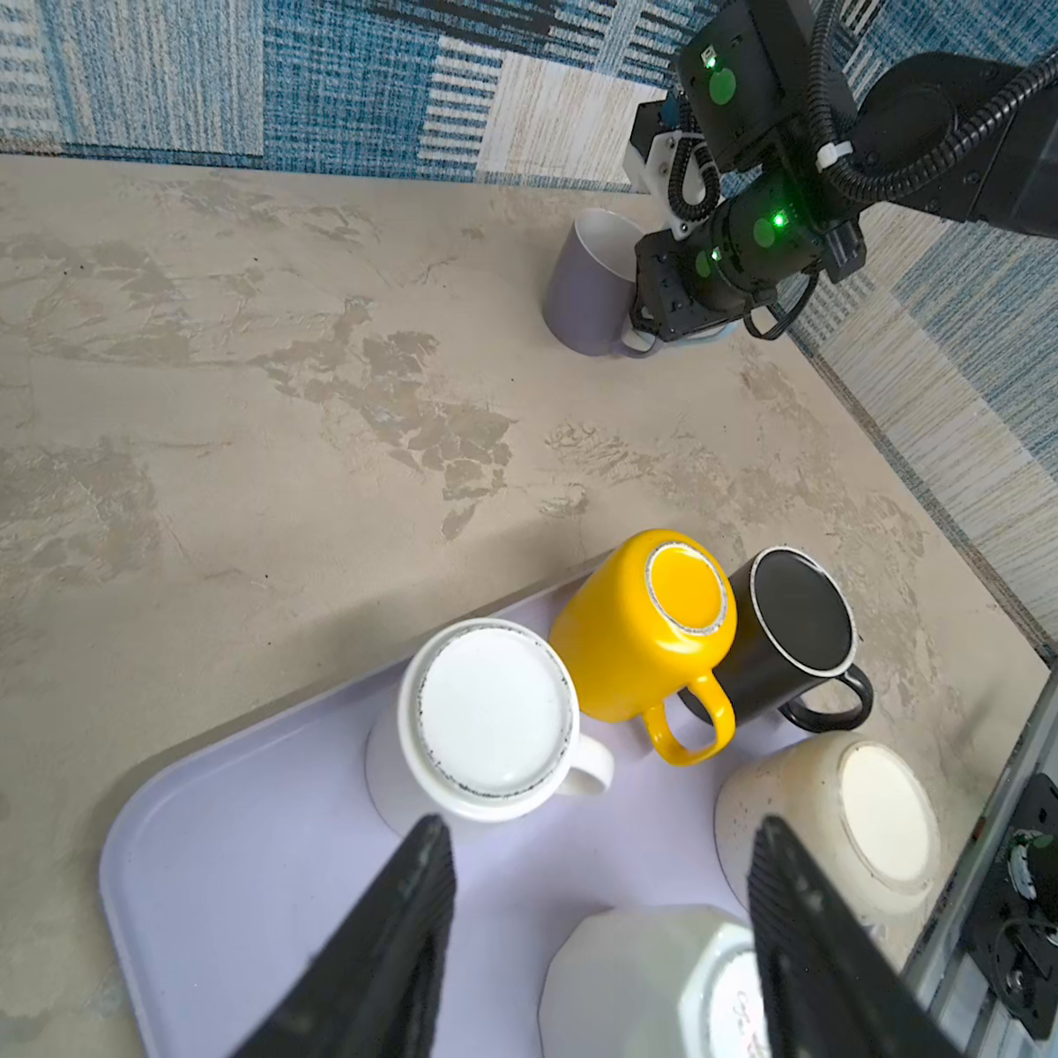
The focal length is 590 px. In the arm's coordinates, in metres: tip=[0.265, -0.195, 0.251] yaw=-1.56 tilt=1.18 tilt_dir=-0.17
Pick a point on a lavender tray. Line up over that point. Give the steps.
Lavender tray: at (250, 843)
Going straight down, the gripper lands at: (378, 964)
Error right in the picture ≈ -0.064 m
Error up in the picture ≈ 0.040 m
Picture right, in the arm's axes = (cos(yaw), sin(yaw)) = (cos(-1.56), sin(-1.56)) = (0.011, -1.000)
Picture up, in the arm's axes = (-sin(yaw), cos(yaw)) = (1.000, 0.011)
Move = error right × picture right + error up × picture up = -0.064 × (0.011, -1.000) + 0.040 × (1.000, 0.011) = (0.039, 0.064) m
New position = tip + move = (0.265, -0.195) + (0.039, 0.064) = (0.304, -0.131) m
Distance to move = √(0.039² + 0.064²) = 0.075 m
Lined up to begin with (within 0.02 m)? 0.075 ≥ 0.02, so no
